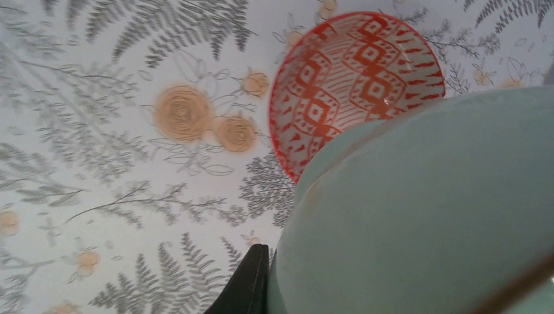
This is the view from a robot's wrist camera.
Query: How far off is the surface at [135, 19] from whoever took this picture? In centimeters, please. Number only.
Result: 18.4
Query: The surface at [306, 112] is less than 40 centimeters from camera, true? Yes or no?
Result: yes
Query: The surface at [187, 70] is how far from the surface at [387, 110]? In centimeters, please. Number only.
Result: 15.3
